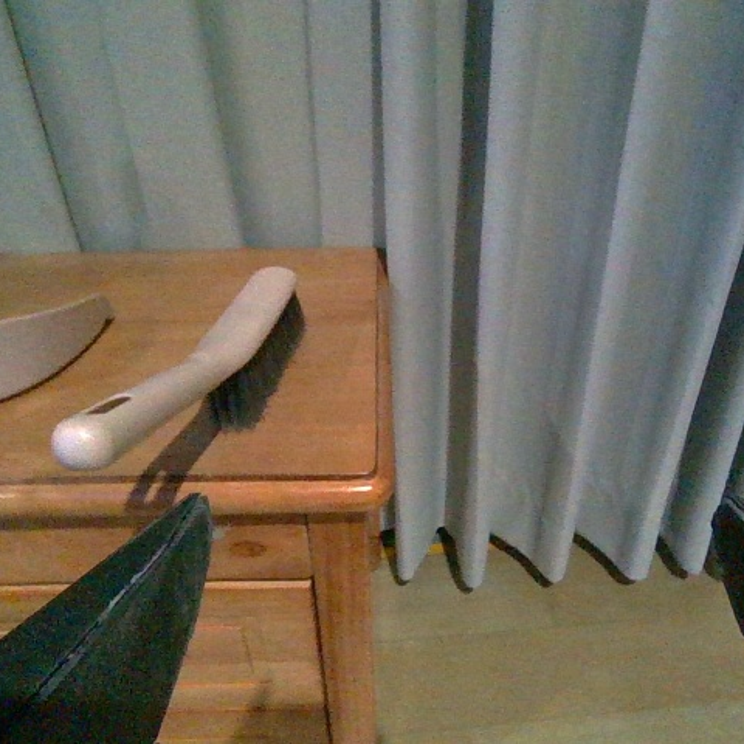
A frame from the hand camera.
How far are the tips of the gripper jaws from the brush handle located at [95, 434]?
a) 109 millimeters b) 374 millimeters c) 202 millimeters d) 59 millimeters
c

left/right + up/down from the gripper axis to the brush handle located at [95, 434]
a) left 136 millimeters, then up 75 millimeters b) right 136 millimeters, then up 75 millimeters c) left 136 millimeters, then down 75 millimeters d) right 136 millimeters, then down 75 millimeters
c

